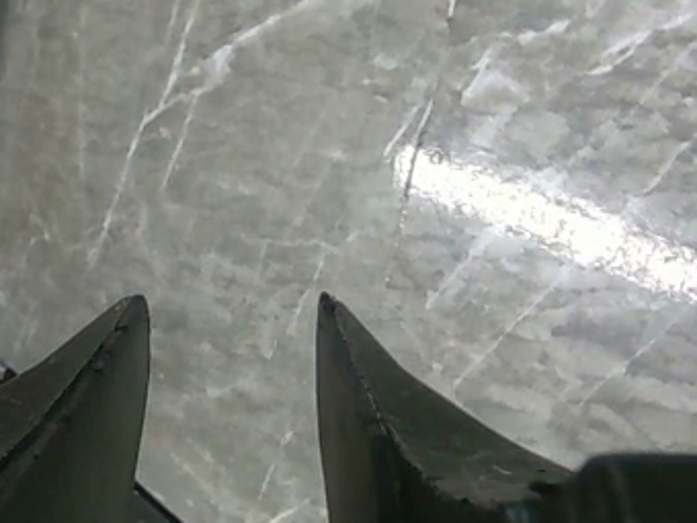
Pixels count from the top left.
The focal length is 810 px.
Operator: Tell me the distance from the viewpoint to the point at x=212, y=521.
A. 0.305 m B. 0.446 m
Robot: B
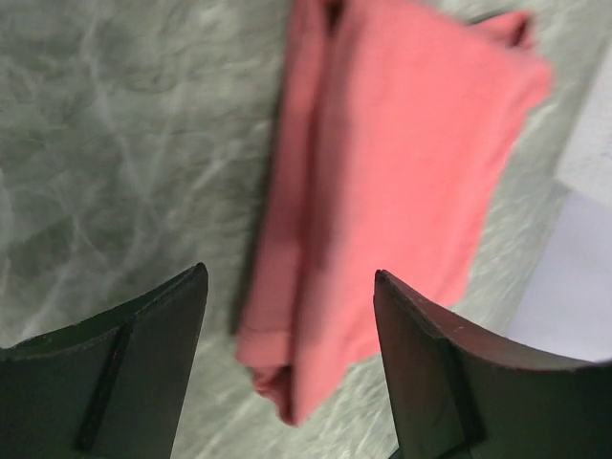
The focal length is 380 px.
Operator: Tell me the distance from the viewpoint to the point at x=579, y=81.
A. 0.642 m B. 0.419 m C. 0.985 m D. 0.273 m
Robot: B
